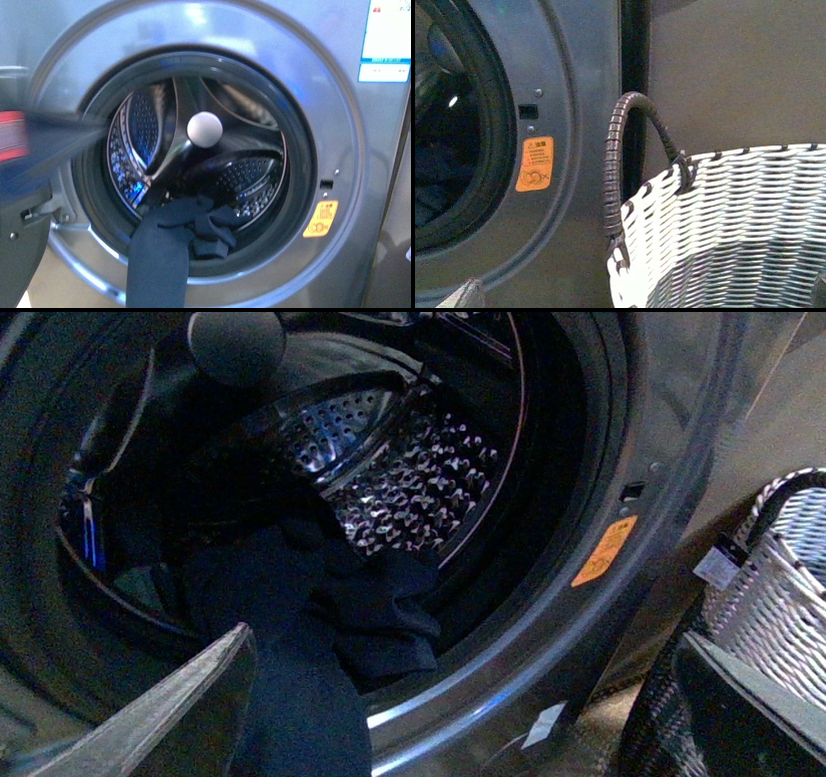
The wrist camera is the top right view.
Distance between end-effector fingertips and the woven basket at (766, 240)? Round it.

Roughly 16 in.

